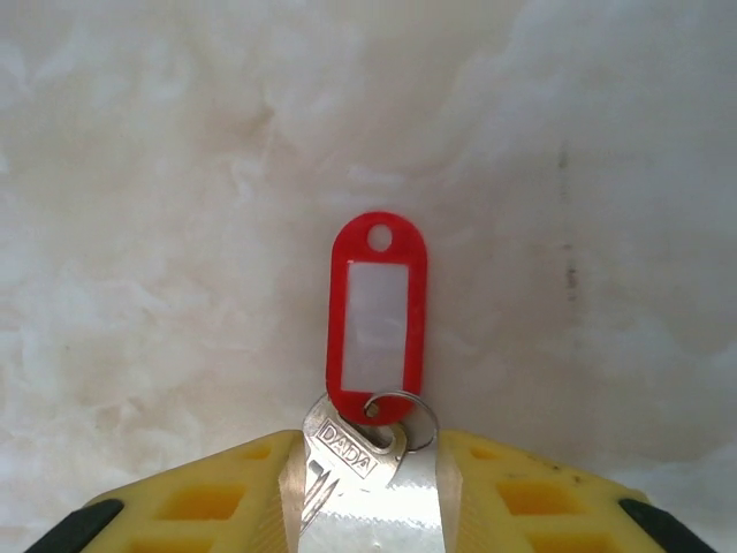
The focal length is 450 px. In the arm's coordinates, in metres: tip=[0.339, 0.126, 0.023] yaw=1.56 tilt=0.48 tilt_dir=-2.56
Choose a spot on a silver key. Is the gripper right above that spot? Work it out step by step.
Silver key: pixel (350, 452)
Going straight down, the gripper lands at: (386, 430)
Gap right in the picture ≈ -0.009 m
Gap up in the picture ≈ -0.007 m
Picture right, in the arm's axes = (cos(yaw), sin(yaw)) = (cos(1.56), sin(1.56)) = (0.011, 1.000)
Picture up, in the arm's axes = (-sin(yaw), cos(yaw)) = (-1.000, 0.011)
Move = gap right · picture right + gap up · picture up = -0.009 · (0.011, 1.000) + (-0.007) · (-1.000, 0.011) = (0.007, -0.009) m
Goal = tip + move = (0.339, 0.126) + (0.007, -0.009) = (0.346, 0.117) m
Length of the move = √(0.007² + (-0.009)²) = 0.011 m
Lined up (within 0.02 m)? 0.011 < 0.02, so yes
